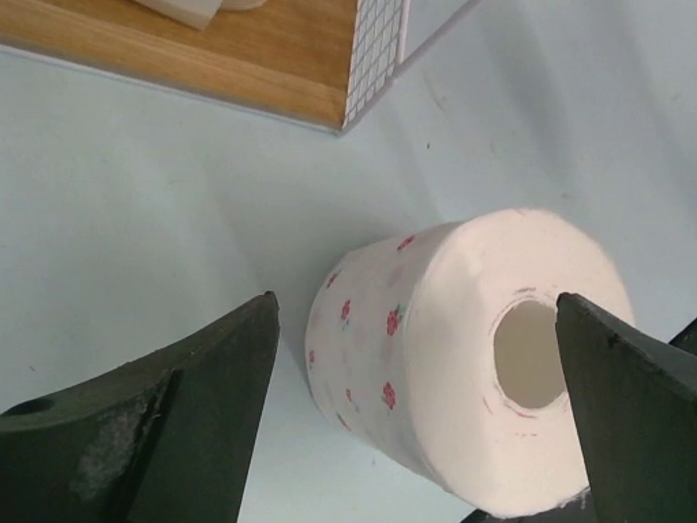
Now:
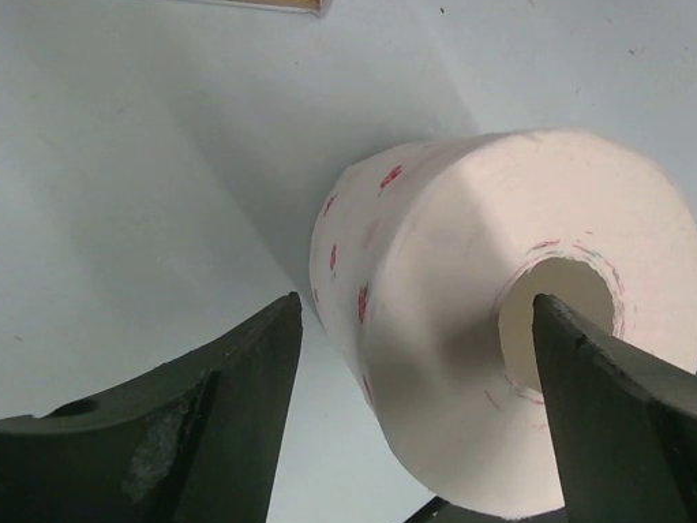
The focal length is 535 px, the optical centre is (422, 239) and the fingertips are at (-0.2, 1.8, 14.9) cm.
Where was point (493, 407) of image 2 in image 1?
[488, 412]
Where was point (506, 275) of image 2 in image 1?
[500, 308]
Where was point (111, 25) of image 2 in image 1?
[179, 118]
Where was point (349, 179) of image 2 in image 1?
[353, 258]
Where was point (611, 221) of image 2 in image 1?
[570, 281]
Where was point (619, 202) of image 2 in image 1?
[575, 268]
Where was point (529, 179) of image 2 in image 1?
[517, 241]
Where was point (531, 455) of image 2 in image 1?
[515, 458]
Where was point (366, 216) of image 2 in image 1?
[387, 268]
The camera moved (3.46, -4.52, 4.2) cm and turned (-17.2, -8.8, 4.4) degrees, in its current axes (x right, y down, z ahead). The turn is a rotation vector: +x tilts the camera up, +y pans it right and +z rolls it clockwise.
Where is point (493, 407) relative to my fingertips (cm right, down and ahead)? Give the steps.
Match in image 1: (488, 412)
Lens distortion: small
Corrected for the turn = (488, 412) rotated by (17.2, 8.8, -4.4) degrees = (576, 240)
Shift in y = 240 − 407 = -167 px
Pixels from centre = 240 − 239 = 1 px
Depth = (focal length × move down − pixels from centre × move ahead) / shift = (535 × (-4.52) − 1 × 4.2) / (-167) = (-2418.2 − 4.2) / (-167) = -2422.4 / (-167) = 14.5 cm
Right of the camera = (x − centre x) × depth / focal length = (493 − 422) × 14.5 / 535 = 1.9 cm
Down from the camera = (y − centre y) × depth / focal length = (407 − 239) × 14.5 / 535 = 4.6 cm
From the fingertips = (right, down, depth) − fingertips = (1.9, 4.6, 14.5) − (-0.2, 1.8, 14.9) = (2.1, 2.8, -0.4) cm
Between the fingers? maybe
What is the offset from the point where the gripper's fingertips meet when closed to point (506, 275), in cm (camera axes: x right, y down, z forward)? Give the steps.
Match in image 1: (500, 308)
Lens distortion: small
Corrected for the turn = (500, 308) rotated by (17.2, 8.8, -4.4) degrees = (587, 136)
Shift in y = 136 − 275 = -139 px
Pixels from centre = 136 − 239 = -103 px
Depth = (focal length × move down − pixels from centre × move ahead) / shift = (535 × (-4.52) − (-103) × 4.2) / (-139) = (-2418.2 − (-432.6)) / (-139) = -1985.6 / (-139) = 14.3 cm
Right of the camera = (x − centre x) × depth / focal length = (506 − 422) × 14.3 / 535 = 2.2 cm
Down from the camera = (y − centre y) × depth / focal length = (275 − 239) × 14.3 / 535 = 1.0 cm
From the fingertips = (right, down, depth) − fingertips = (2.2, 1.0, 14.3) − (-0.2, 1.8, 14.9) = (2.4, -0.8, -0.6) cm
Between the fingers? maybe
